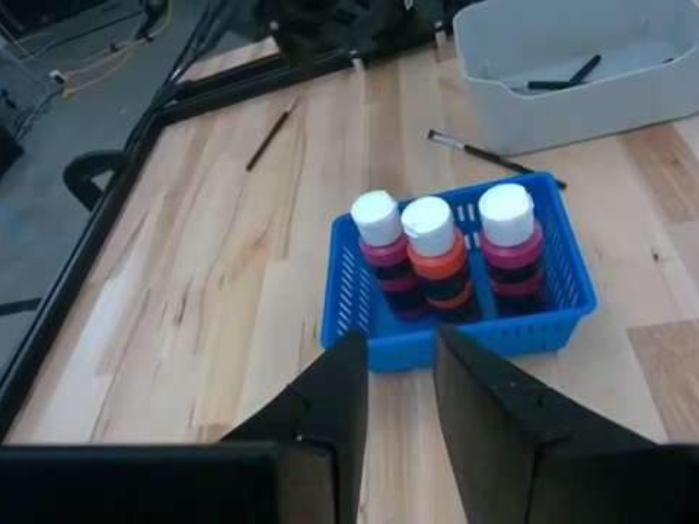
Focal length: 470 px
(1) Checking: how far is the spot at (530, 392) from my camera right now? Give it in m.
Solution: 0.07 m
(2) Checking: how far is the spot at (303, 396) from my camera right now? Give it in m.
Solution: 0.07 m
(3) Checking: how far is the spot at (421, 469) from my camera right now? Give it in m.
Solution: 0.27 m
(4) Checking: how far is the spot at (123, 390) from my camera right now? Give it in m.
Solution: 0.39 m
